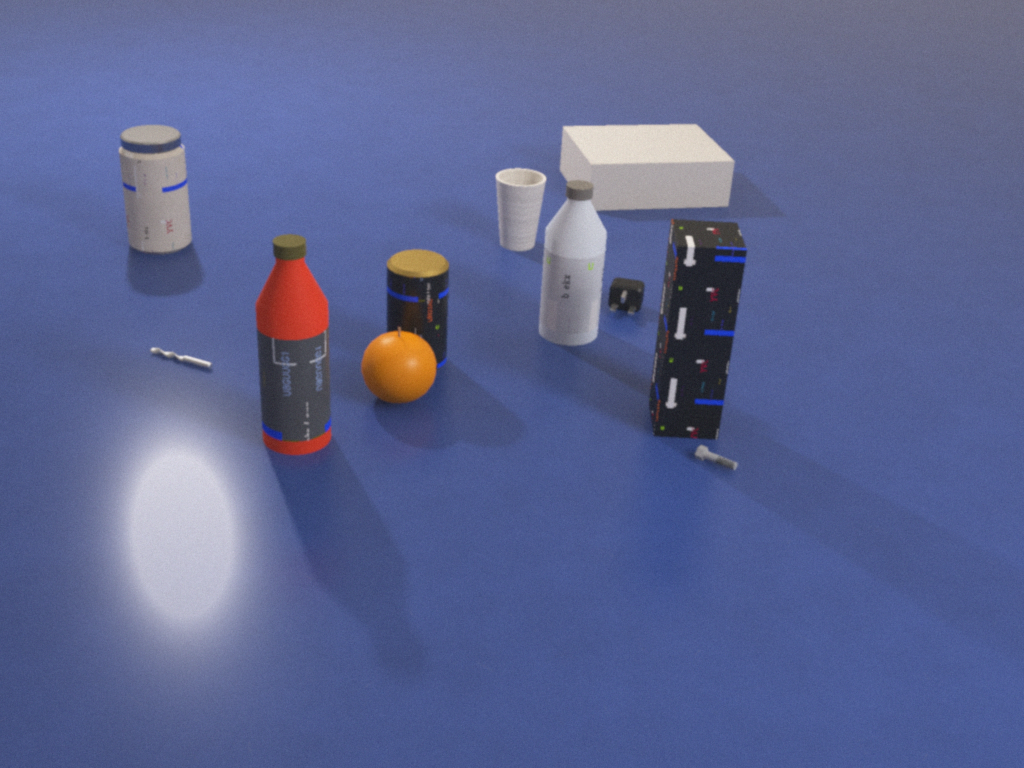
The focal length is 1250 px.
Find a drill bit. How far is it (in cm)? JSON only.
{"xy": [183, 358], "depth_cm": 135.1}
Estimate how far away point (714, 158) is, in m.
1.817
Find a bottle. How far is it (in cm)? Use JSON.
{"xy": [293, 353], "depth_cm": 115.4}
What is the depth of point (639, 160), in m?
1.793
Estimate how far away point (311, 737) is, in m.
0.891
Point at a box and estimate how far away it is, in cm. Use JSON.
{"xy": [696, 327], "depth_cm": 121.0}
